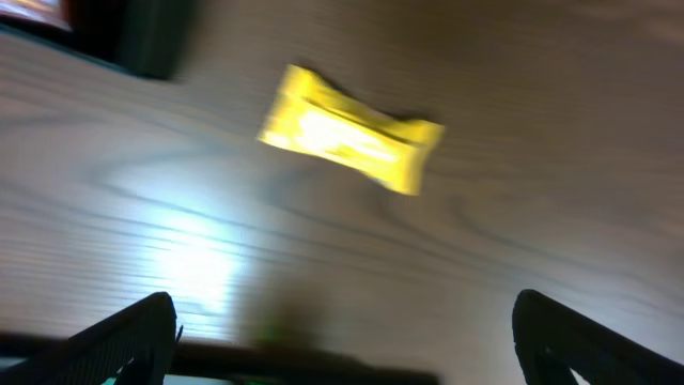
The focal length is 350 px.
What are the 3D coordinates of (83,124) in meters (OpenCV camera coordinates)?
(-0.198, -0.052, 0.267)

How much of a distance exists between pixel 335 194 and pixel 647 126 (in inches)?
12.30

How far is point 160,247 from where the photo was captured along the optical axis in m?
0.300

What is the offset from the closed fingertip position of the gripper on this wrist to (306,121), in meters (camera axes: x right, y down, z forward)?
(-0.025, -0.089, 0.176)

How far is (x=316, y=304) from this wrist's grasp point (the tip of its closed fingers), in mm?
252

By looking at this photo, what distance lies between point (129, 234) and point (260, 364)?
17.4 centimetres

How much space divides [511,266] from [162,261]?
1.104 feet

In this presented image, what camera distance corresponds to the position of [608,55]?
12.28 inches

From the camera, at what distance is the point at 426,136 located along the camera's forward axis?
11.26 inches

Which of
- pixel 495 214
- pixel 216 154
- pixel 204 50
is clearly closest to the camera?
pixel 204 50

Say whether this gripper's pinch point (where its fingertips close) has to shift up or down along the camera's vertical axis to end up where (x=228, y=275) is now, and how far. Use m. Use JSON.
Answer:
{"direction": "down", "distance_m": 0.042}

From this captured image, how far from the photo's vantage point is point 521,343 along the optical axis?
0.287 ft

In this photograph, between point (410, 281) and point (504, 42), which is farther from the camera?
point (410, 281)

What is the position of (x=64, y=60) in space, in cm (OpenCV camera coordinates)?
(-20.3, -9.7, 25.5)

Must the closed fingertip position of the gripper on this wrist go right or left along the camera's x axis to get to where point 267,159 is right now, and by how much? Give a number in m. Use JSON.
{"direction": "left", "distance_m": 0.060}

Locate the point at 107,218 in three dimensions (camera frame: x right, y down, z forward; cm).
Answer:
(-19.4, 2.3, 28.8)

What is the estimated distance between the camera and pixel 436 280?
1.137 feet

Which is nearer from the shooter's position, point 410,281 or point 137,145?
point 137,145

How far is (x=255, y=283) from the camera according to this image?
1.053 feet

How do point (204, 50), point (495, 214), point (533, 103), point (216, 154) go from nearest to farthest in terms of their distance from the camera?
point (204, 50), point (216, 154), point (533, 103), point (495, 214)

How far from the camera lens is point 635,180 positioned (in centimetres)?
34.9

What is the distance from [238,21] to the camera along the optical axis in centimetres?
26.4

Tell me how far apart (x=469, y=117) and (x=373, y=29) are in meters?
0.114

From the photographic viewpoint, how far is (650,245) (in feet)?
1.224

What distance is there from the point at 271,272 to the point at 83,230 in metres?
0.161

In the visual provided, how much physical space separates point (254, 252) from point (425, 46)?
0.232 meters

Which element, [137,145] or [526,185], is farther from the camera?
[526,185]
